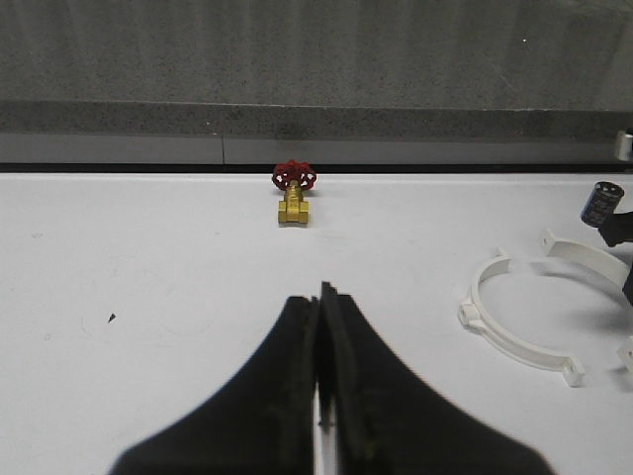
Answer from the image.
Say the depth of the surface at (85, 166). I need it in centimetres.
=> 60.6 cm
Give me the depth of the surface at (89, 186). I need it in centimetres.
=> 57.7 cm
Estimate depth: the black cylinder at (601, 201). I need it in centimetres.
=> 52.8 cm
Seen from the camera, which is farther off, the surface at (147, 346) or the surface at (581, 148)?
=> the surface at (581, 148)
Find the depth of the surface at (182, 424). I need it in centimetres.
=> 6.2 cm
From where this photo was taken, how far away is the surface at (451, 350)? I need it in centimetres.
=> 41.9 cm
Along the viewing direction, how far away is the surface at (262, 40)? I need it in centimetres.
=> 67.0 cm
